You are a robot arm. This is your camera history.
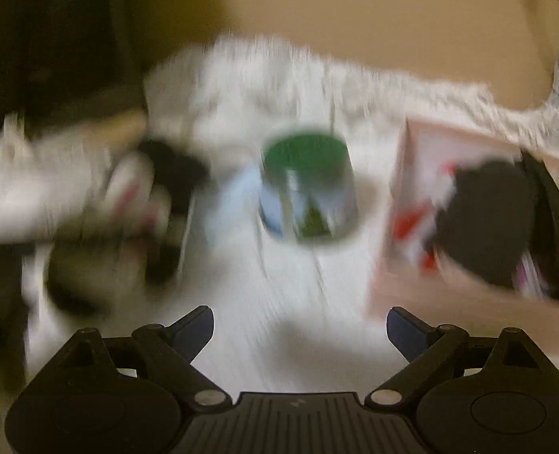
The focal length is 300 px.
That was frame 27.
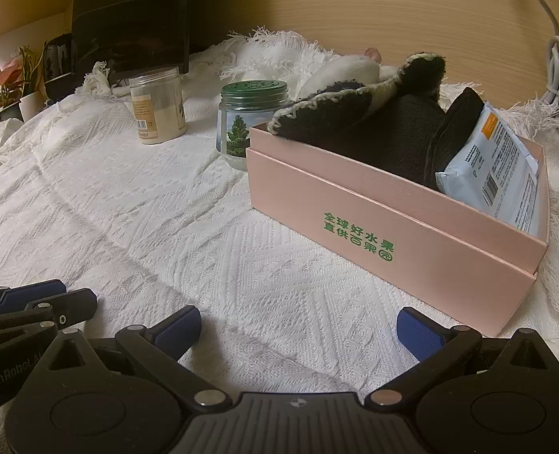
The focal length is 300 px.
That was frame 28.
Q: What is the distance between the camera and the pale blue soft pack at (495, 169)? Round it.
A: 0.14 m
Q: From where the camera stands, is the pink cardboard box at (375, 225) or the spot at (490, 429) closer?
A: the spot at (490, 429)
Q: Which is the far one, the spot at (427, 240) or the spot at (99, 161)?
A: the spot at (99, 161)
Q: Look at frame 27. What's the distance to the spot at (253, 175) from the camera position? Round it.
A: 0.31 m
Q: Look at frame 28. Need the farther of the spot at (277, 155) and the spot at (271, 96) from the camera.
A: the spot at (271, 96)
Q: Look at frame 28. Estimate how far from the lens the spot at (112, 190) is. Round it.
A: 0.28 m
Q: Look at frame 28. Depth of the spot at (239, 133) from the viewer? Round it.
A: 0.26 m
